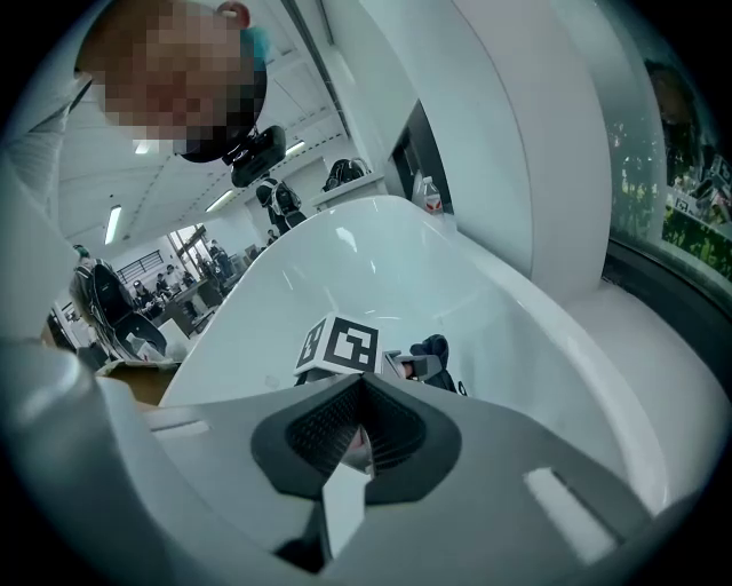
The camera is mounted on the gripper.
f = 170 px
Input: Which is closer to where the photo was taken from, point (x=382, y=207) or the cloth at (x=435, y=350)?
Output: the cloth at (x=435, y=350)
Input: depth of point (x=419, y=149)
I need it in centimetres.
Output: 80.7 centimetres
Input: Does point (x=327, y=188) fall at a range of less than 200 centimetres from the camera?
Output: yes
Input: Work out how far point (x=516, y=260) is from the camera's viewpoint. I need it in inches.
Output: 6.5 inches
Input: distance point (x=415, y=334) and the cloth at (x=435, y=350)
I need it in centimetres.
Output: 39.2 centimetres
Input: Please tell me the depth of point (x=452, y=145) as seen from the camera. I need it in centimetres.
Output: 19.9 centimetres
